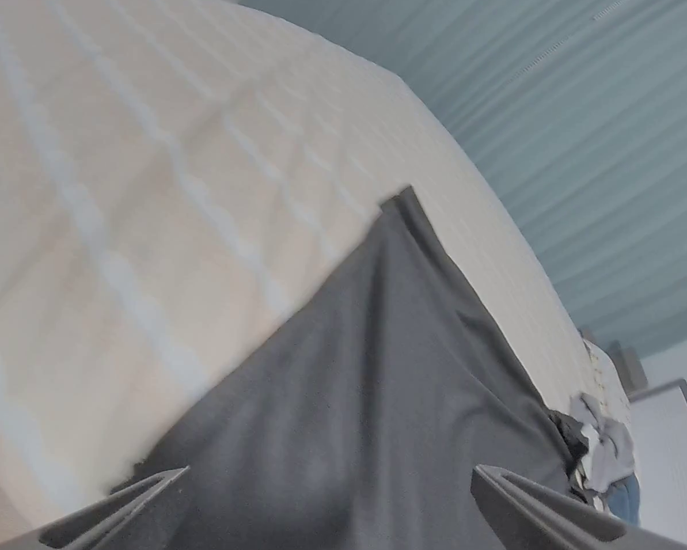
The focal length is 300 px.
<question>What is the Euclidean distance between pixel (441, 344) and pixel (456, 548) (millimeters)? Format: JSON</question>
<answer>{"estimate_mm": 174}</answer>
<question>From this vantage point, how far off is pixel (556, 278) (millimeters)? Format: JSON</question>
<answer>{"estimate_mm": 1450}</answer>
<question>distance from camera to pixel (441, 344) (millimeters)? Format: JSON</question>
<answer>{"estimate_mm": 266}</answer>
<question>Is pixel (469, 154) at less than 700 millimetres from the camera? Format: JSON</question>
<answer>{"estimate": false}</answer>
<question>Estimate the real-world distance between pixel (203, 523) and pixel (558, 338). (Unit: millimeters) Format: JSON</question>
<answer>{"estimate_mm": 937}</answer>
